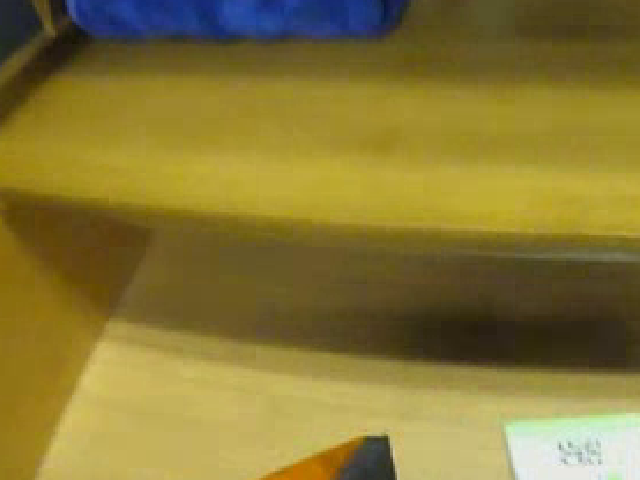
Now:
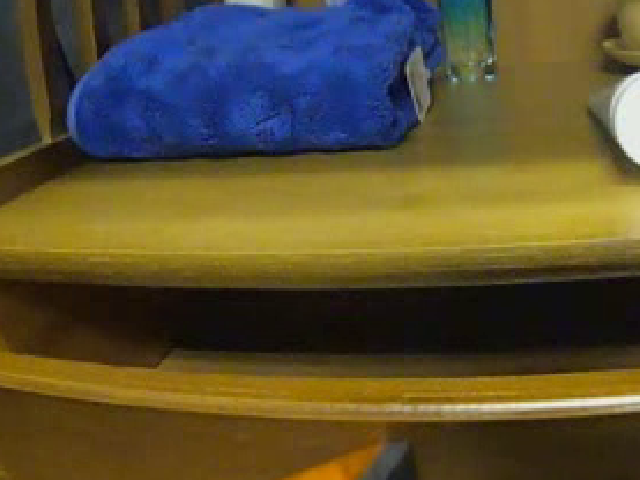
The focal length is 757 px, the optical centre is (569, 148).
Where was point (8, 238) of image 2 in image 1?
[20, 172]
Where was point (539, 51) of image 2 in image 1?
out of view
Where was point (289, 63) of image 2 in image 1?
out of view
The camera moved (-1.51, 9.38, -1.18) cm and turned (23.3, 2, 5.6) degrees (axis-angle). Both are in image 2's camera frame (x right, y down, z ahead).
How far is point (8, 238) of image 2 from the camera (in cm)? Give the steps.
Same point in image 1: (20, 172)
Lens distortion: too large to triangulate
Depth ≈ 23.6 cm
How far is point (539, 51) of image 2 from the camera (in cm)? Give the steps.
Same point in image 1: out of view, so can't triangulate
Depth ≈ 59.2 cm
